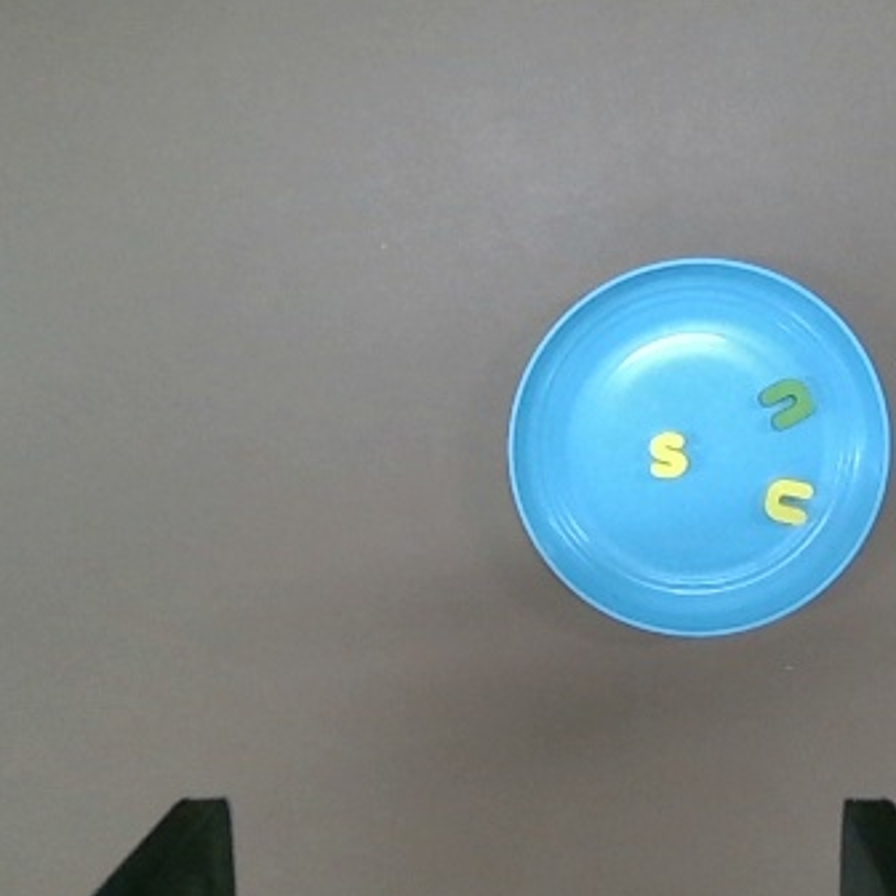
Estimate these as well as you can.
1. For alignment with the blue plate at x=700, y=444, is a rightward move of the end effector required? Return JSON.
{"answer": true}
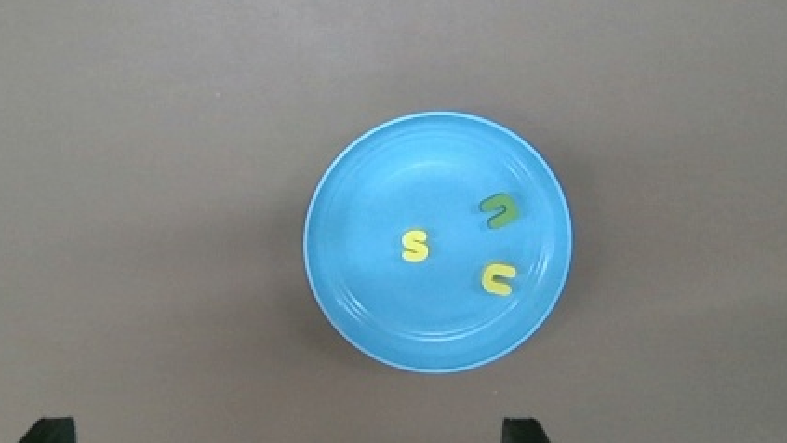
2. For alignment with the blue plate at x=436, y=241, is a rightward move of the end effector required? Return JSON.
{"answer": true}
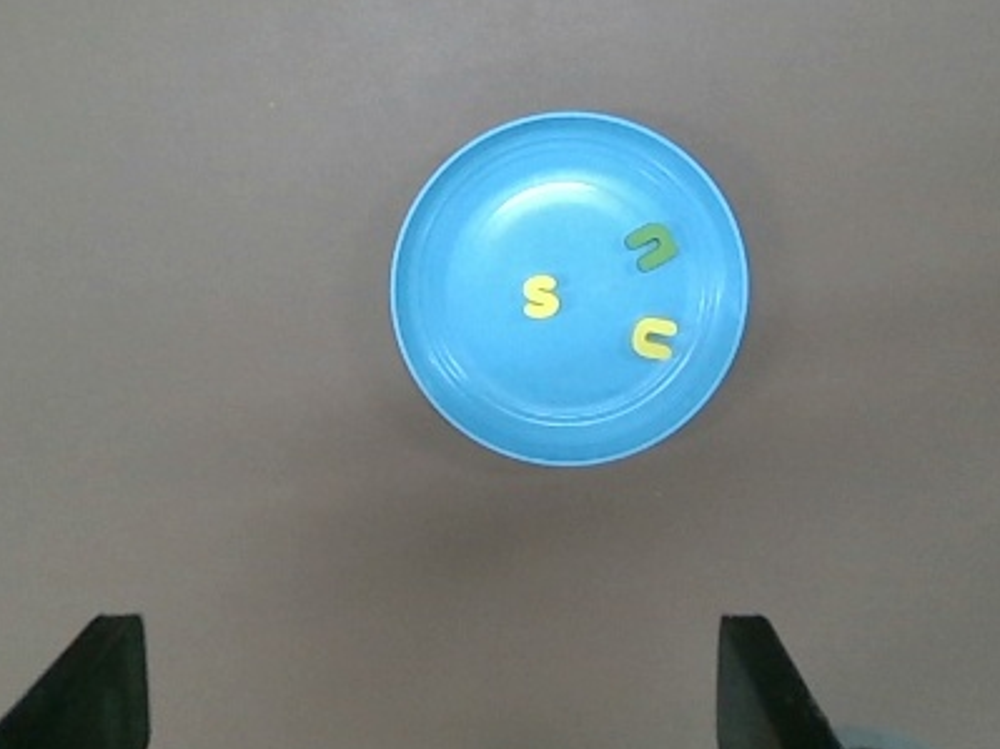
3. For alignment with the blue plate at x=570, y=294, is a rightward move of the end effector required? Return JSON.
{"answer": true}
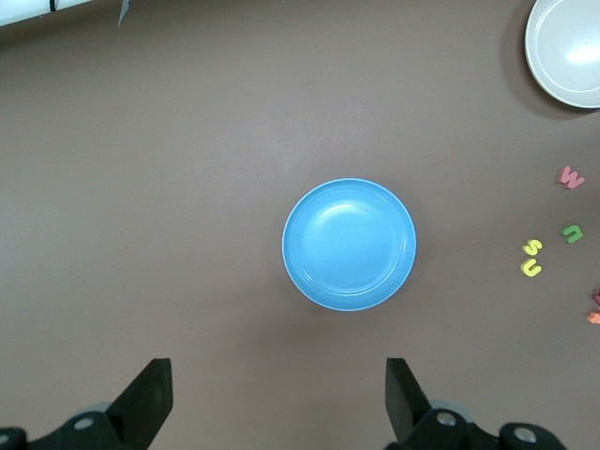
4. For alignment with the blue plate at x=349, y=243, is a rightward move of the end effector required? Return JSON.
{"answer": true}
